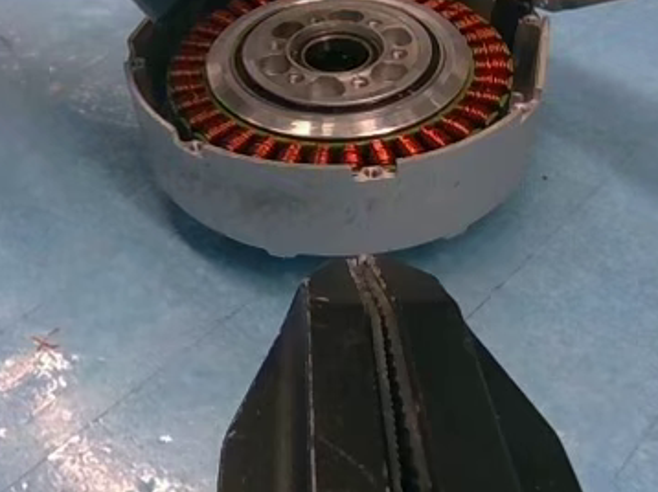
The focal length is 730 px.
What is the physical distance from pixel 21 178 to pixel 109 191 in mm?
27

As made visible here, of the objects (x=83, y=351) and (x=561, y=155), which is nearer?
(x=83, y=351)

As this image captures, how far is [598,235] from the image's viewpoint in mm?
169

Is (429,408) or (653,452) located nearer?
(429,408)

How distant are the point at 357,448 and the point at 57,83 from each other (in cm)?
18.6

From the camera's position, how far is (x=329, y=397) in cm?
7.1

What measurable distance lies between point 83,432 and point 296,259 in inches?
2.32

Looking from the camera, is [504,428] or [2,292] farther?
[2,292]

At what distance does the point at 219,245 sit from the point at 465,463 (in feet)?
0.373

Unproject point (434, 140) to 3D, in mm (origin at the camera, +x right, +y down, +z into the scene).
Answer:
(22, -22, 152)

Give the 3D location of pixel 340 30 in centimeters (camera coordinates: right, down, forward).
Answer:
(0.3, -5.3, 17.7)

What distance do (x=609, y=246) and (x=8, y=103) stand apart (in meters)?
0.171

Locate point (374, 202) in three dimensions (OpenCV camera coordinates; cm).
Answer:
(0.9, -0.9, 14.4)

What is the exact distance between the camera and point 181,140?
0.155 metres

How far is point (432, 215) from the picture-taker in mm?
150

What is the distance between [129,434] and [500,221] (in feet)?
0.312

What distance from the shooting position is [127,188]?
7.26 inches

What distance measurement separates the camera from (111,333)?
15.5cm

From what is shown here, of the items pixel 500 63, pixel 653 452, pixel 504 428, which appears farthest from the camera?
pixel 500 63

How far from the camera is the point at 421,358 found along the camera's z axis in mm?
75

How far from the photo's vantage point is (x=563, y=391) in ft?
0.473

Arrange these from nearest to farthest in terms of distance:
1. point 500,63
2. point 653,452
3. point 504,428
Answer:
1. point 504,428
2. point 653,452
3. point 500,63

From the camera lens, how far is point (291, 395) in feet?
0.239
